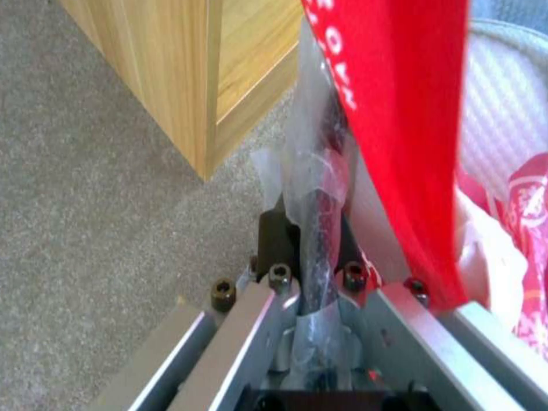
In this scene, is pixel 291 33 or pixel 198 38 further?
pixel 291 33

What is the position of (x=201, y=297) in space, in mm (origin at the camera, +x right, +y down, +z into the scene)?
(-88, 85, 345)

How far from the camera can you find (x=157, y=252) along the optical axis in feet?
1.139

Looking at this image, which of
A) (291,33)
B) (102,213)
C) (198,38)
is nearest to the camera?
(198,38)

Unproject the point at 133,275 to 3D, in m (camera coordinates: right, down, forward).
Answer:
(-0.167, 0.062, 0.333)

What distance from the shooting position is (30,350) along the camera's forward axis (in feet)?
0.950

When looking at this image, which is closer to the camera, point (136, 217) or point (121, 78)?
point (136, 217)

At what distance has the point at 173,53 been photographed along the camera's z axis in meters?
0.265

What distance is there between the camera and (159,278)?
1.112 ft

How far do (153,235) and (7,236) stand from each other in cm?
15.6

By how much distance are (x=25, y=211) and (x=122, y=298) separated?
0.140 metres

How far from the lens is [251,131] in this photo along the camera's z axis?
1.395 feet

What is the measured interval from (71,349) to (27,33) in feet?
1.115

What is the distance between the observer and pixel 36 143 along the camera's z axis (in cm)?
35.3

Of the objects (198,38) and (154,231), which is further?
(154,231)

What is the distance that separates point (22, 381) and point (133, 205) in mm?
171

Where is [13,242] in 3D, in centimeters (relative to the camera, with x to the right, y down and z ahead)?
(-29.5, 3.1, 31.5)

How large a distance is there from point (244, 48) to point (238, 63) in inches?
0.85

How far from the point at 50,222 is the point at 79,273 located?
0.061 m

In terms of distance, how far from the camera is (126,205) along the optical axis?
0.355 meters

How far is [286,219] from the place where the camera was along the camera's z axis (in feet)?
0.411

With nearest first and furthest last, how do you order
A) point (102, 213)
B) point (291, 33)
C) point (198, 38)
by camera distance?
point (198, 38), point (102, 213), point (291, 33)

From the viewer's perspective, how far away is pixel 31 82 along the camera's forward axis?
0.374m
